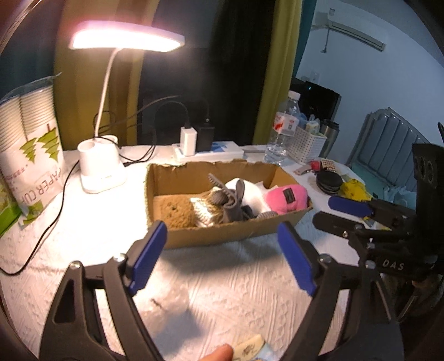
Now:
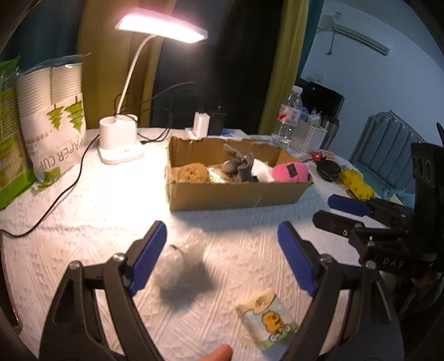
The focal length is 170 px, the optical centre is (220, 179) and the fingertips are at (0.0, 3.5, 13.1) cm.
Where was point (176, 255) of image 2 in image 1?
[156, 312]
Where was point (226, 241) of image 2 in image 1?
[214, 282]
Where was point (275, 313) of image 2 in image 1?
[262, 360]
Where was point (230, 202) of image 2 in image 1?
[218, 239]
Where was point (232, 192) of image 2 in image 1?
[219, 232]
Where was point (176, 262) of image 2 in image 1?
[158, 319]
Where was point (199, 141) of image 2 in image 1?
[182, 166]
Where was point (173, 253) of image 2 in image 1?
[154, 309]
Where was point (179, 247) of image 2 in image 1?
[160, 303]
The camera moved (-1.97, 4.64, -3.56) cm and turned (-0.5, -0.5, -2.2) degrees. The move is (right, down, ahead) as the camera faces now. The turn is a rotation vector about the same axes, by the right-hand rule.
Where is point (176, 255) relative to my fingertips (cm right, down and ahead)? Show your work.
Match in image 1: (156, 312)
Lens distortion: too large to triangulate
Estimated depth ≈ 15.4 cm
Right of the camera ≈ -4.5 cm
Down from the camera ≈ 7.6 cm
Offset = (right, down, depth) − fingertips = (-4.5, 7.6, 15.4) − (0.0, 3.5, 13.1) = (-4.5, 4.1, 2.3) cm
Between the fingers? no
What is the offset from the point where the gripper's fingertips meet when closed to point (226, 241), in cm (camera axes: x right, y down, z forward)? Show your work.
Match in image 1: (214, 282)
Lens distortion: too large to triangulate
Estimated depth ≈ 23.0 cm
Right of the camera ≈ 0.8 cm
Down from the camera ≈ 8.7 cm
Offset = (right, down, depth) − fingertips = (0.8, 8.7, 23.0) − (0.0, 3.5, 13.1) = (0.8, 5.2, 9.9) cm
Between the fingers? no
